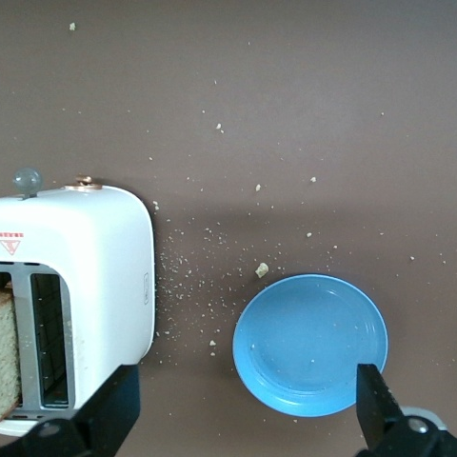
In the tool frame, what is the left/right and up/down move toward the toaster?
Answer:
15.7 centimetres to the left, 3.8 centimetres up.
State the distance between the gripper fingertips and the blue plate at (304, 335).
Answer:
33.7 centimetres.
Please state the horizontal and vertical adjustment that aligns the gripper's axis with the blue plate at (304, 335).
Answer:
5.1 centimetres to the right, 10.2 centimetres down.
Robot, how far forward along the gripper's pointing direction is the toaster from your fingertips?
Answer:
14.5 centimetres.
